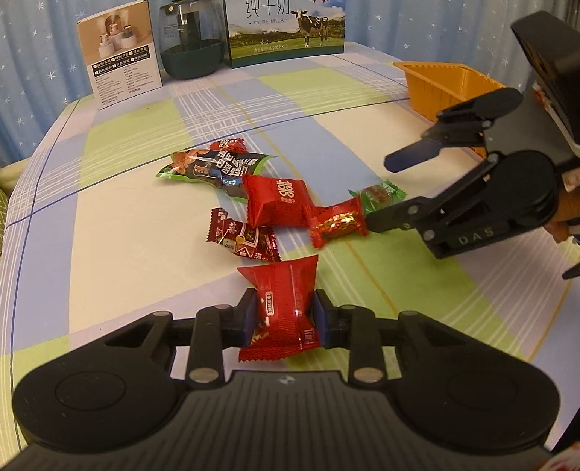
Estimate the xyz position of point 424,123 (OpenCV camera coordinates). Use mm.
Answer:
(186, -154, 335)

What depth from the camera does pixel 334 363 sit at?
0.494 ft

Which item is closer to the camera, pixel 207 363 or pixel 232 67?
pixel 207 363

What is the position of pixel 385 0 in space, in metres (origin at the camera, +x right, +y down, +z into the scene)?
(0.292, -0.703, 0.588)

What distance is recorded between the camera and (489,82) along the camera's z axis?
34.5 cm

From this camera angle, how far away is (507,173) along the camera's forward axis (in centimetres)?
12.3

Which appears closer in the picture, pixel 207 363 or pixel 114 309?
pixel 207 363

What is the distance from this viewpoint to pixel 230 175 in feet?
0.750

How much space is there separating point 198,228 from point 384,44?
2.834 feet

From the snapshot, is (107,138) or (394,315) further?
(107,138)

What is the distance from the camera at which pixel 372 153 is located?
28.0cm

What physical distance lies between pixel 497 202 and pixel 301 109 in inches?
11.25

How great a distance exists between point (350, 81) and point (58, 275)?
1.606ft

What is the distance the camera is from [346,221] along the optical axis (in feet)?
0.655

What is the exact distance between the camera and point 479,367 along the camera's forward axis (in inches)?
2.18

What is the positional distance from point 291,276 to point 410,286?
91mm

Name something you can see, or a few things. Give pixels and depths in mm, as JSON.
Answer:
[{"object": "white box", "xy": [120, 52], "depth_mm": 347}, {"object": "green-black packet", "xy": [218, 165], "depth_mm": 230}, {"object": "red-gold candy", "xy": [337, 223], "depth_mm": 200}, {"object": "red snack packet", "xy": [282, 289], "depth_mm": 143}, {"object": "larger red packet", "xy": [275, 200], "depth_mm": 192}, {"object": "dark red wrapper", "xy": [242, 236], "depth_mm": 184}]

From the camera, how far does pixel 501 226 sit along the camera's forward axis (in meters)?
0.115
